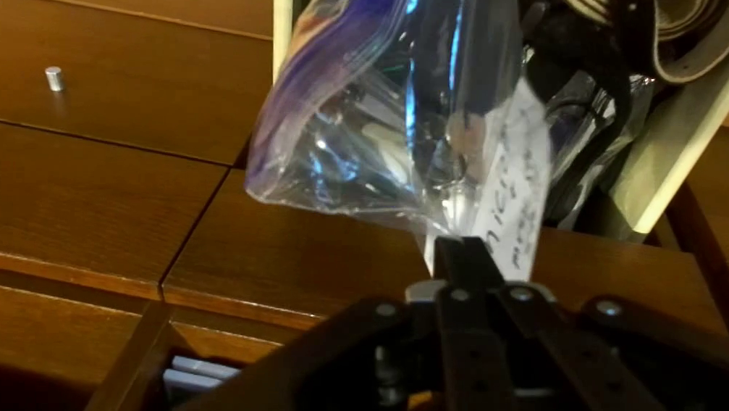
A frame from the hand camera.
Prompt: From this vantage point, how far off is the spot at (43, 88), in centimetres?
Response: 46.2 cm

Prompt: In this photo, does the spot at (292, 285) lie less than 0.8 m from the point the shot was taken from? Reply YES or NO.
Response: YES

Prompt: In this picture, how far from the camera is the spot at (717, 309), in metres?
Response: 0.348 m

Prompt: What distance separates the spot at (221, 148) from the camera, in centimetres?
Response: 42.8 cm

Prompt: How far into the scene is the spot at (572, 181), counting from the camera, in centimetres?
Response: 38.7 cm

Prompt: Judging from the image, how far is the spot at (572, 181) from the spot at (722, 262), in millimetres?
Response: 128 mm

